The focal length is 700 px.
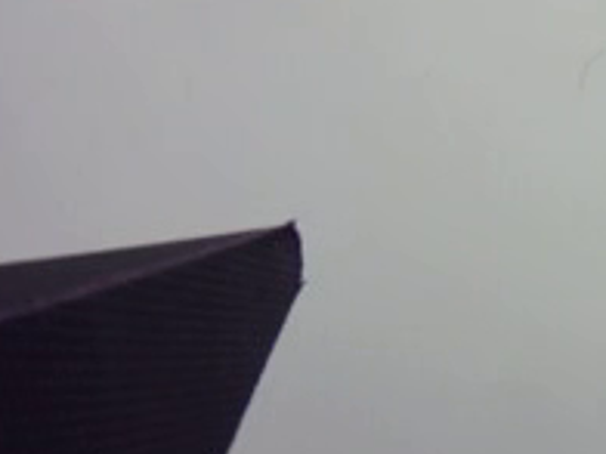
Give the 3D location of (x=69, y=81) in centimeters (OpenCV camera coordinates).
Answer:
(-12.6, -6.9, 35.4)

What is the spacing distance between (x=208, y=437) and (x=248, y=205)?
0.197 metres

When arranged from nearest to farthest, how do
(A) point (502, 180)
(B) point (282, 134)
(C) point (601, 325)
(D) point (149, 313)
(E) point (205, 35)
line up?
(D) point (149, 313) → (C) point (601, 325) → (A) point (502, 180) → (B) point (282, 134) → (E) point (205, 35)

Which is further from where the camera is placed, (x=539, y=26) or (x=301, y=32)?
(x=301, y=32)

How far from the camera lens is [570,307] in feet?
0.721

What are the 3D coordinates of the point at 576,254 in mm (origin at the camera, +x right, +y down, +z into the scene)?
(90, 11, 222)

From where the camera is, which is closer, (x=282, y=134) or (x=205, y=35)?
(x=282, y=134)

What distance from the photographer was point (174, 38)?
32.6 centimetres

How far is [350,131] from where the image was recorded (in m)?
0.271

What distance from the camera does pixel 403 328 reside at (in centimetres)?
24.5

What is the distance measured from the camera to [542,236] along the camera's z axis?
0.229 m

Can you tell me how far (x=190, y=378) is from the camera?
8.7 centimetres

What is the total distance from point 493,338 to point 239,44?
0.552 feet

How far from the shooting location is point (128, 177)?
318 millimetres

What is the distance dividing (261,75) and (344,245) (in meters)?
0.086

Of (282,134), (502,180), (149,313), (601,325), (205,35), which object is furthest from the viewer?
(205,35)

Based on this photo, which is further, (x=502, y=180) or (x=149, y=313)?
(x=502, y=180)

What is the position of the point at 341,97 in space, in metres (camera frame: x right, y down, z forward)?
(0.015, -0.051, 0.276)

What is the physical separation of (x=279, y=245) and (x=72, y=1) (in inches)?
12.53

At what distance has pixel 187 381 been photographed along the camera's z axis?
8.6 centimetres

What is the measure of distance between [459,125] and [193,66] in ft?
0.432

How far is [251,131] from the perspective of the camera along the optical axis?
0.959 feet

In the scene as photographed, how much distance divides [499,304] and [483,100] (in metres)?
0.076
